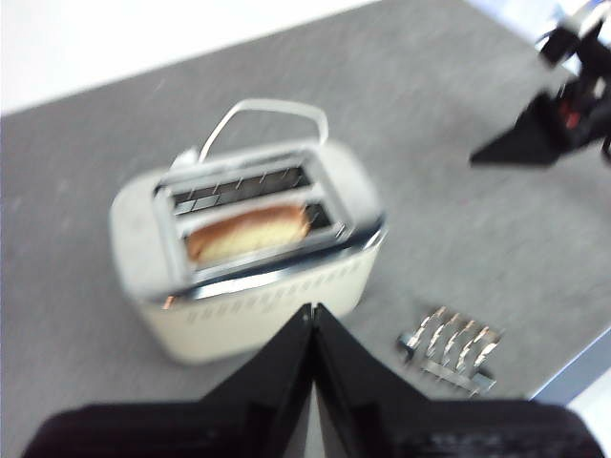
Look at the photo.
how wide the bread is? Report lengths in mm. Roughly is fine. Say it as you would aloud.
Thirty-two millimetres

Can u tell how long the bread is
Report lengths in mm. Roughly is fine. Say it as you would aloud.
One hundred eleven millimetres

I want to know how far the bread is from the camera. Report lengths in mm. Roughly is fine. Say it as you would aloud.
Three hundred eighty-two millimetres

